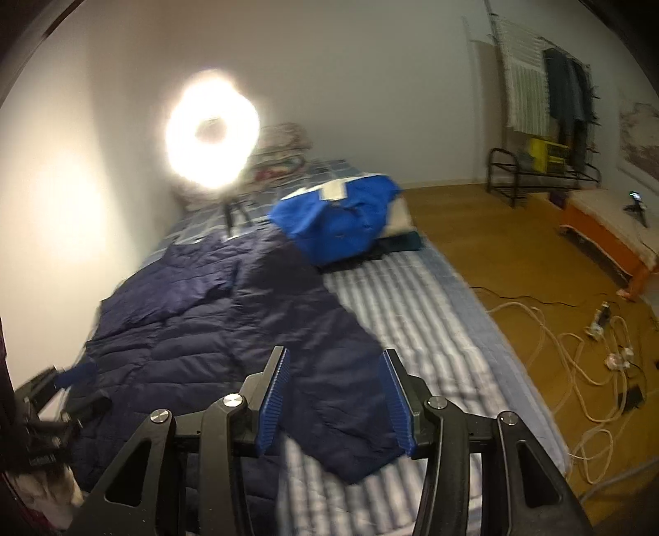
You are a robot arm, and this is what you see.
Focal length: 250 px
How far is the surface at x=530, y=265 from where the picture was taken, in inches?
35.6 in
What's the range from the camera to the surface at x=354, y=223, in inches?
18.9 in
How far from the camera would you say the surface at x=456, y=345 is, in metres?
0.321 m
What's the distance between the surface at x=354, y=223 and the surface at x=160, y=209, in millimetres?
1060 mm
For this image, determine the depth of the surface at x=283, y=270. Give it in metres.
0.453 m
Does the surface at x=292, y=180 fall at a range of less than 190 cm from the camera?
yep
